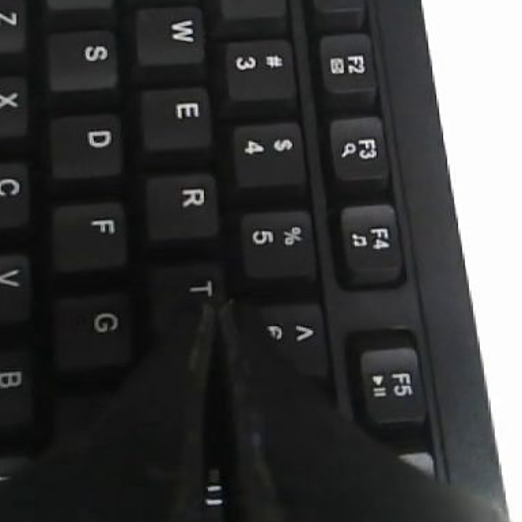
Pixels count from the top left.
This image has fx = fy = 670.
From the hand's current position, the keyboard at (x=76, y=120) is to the left.
